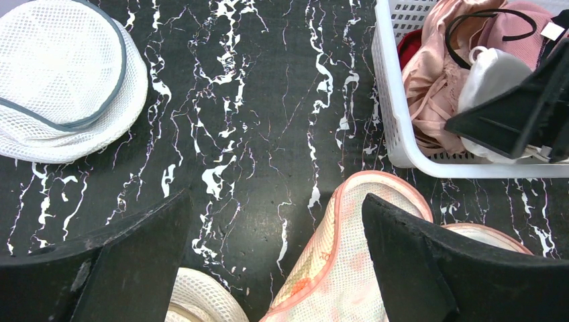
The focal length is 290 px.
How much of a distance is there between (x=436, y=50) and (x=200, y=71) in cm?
29.2

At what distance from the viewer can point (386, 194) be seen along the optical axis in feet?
0.989

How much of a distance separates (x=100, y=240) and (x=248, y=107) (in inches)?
12.33

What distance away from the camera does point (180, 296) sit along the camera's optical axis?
29.3 cm

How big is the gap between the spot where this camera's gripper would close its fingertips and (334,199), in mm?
119

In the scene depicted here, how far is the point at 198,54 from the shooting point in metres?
0.393

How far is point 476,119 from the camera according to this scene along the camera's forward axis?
0.930 ft

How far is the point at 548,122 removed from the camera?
246mm

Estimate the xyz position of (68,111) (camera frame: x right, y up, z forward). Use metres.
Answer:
(-0.232, 0.057, 0.315)

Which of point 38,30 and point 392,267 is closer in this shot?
point 392,267

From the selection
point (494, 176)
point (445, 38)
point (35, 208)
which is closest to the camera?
point (494, 176)

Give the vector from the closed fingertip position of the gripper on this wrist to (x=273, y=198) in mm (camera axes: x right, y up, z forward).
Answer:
(-5, -24, 202)

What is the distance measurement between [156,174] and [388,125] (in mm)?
287

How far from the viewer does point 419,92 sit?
34.4 cm

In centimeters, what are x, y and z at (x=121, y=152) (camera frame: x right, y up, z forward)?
(-18.8, 1.3, 34.3)

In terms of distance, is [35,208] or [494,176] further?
[35,208]

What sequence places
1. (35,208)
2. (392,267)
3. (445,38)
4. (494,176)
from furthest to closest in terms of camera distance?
(445,38), (35,208), (494,176), (392,267)

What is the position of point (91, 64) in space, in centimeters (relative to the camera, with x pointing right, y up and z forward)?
(-21.7, 11.4, 33.1)

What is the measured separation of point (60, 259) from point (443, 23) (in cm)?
41.9

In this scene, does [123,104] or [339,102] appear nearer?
[123,104]

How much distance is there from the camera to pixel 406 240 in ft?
0.315

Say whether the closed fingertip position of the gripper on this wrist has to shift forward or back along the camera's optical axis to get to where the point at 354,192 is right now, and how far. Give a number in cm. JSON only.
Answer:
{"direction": "forward", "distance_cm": 13.3}

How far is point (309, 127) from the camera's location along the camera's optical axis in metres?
0.384

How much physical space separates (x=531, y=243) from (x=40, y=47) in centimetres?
65.7

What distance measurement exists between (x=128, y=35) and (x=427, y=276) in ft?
1.325

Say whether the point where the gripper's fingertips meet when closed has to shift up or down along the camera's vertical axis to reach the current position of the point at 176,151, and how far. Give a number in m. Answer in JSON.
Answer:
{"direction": "up", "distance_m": 0.033}

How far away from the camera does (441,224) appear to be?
371 mm
